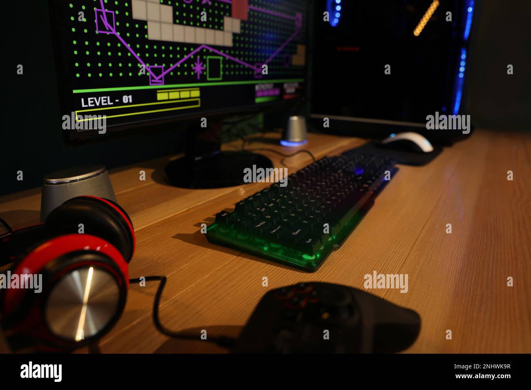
Between the monitor stand and the headphone ear cup at [94, 222], the more distant from the lens is the monitor stand.
Measured from the camera, the white gaming mouse at [408, 142] is 113.8 centimetres away.
